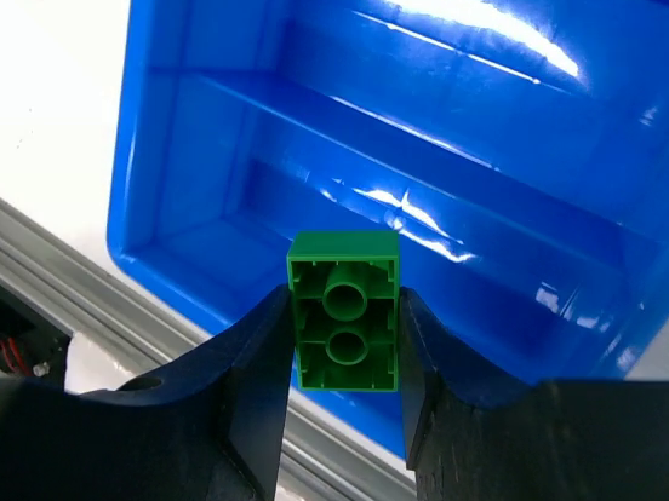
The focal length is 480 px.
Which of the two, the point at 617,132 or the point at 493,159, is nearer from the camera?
the point at 617,132

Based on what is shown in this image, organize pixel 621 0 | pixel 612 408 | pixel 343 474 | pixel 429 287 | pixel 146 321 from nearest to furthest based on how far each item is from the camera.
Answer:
pixel 612 408, pixel 621 0, pixel 429 287, pixel 343 474, pixel 146 321

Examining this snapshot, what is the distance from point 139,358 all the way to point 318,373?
281 millimetres

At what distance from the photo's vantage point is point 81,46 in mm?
307

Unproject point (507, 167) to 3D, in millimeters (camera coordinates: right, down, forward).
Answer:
(75, -36, 200)

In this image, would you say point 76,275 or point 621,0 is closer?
point 621,0

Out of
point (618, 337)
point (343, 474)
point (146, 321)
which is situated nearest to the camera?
point (618, 337)

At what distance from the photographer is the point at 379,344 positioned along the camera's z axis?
150 millimetres

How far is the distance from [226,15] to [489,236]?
5.80 inches

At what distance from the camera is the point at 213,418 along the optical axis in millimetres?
72

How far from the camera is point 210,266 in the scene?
8.85 inches

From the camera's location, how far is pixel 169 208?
22.4 centimetres

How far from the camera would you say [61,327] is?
0.409 meters

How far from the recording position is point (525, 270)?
0.210 m

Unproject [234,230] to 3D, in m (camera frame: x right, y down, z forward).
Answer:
(-0.053, -0.011, 0.258)

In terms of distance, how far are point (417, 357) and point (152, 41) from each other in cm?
14.9

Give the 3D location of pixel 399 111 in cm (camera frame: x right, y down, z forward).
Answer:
(3.0, -6.4, 21.5)

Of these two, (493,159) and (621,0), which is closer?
(621,0)

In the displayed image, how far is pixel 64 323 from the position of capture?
409mm

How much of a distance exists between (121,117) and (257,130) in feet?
0.251

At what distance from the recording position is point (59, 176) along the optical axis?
0.357 metres

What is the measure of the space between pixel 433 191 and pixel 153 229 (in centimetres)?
13.0

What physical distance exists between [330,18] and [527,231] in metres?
0.137
